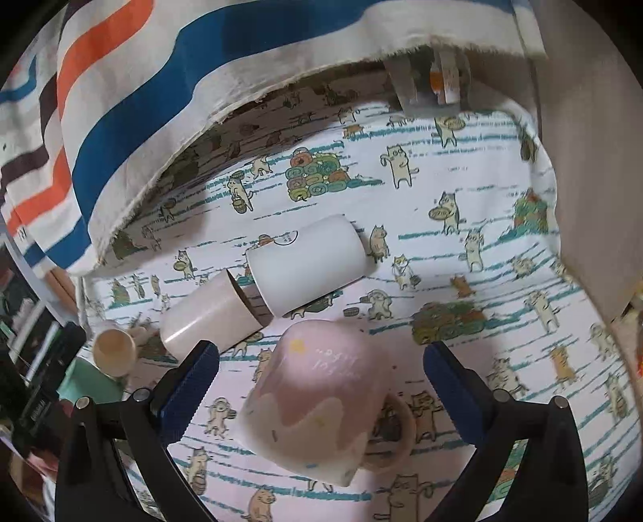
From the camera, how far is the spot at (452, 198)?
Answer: Roughly 25.2 centimetres
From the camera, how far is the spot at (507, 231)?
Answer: Roughly 25.5 centimetres
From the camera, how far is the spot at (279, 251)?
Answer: Roughly 23.6 centimetres
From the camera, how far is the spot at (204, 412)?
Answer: Roughly 20.3 centimetres
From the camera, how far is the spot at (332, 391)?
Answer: Roughly 11.5 centimetres
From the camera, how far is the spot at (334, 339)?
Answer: Roughly 13.5 centimetres
